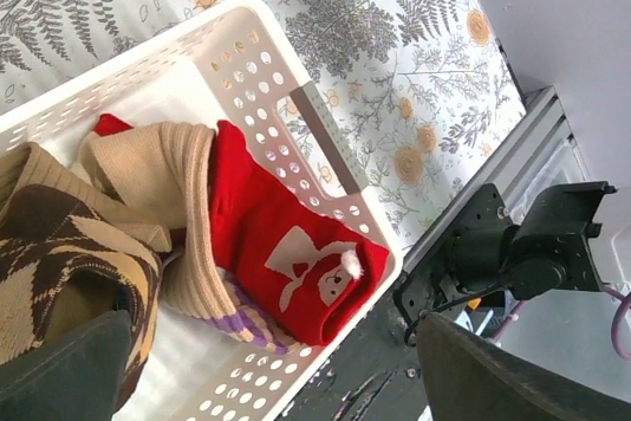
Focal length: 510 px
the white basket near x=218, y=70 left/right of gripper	left
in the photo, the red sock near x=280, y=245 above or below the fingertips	above
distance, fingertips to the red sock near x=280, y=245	20.5 cm
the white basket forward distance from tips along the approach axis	24.8 cm
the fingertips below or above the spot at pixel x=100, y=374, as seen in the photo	above
